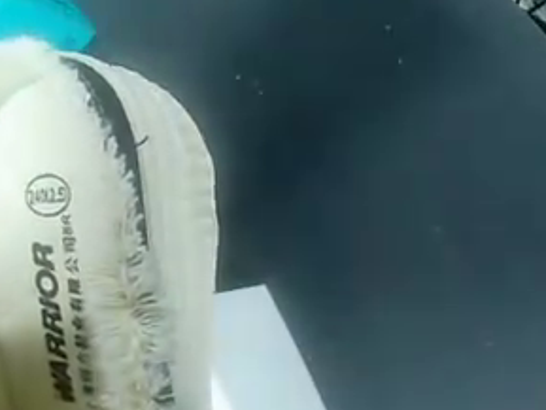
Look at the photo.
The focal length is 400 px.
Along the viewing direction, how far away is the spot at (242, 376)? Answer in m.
Around 0.227 metres
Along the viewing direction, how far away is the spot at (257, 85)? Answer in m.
Around 0.381 metres
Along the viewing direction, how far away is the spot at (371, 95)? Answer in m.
Around 0.343 metres
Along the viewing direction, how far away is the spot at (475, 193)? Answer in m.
Around 0.306 metres
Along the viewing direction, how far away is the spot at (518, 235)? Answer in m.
Around 0.289 metres
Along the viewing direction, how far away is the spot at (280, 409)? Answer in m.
Around 0.247 metres
